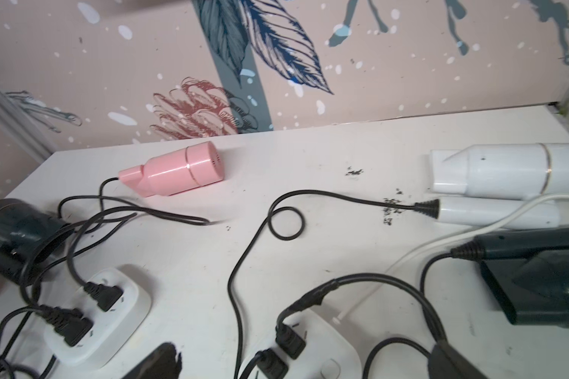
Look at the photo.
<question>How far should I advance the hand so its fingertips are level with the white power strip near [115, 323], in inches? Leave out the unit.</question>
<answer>5.7</answer>
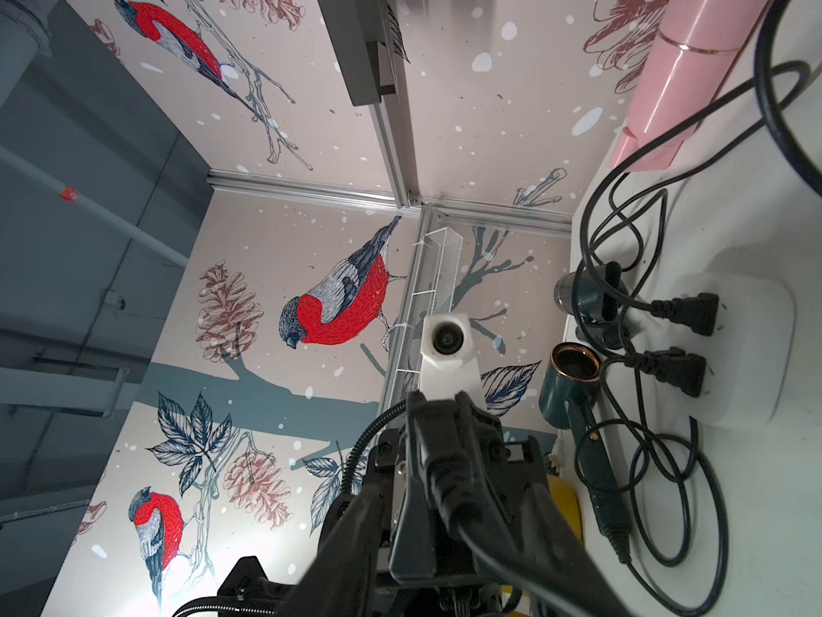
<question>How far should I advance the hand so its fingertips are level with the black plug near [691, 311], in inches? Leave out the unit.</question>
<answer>6.0</answer>
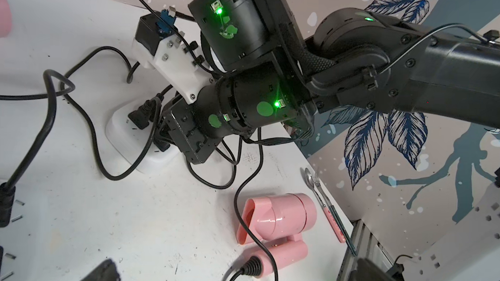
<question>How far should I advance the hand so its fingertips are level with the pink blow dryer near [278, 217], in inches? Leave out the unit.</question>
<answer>8.9</answer>
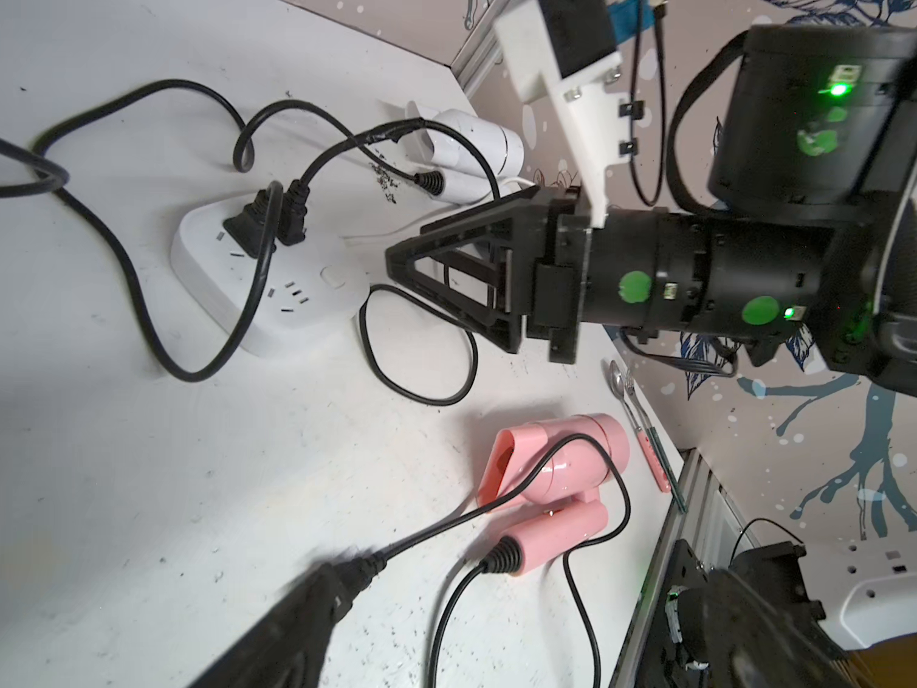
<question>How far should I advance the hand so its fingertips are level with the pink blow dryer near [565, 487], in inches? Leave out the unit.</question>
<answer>7.9</answer>
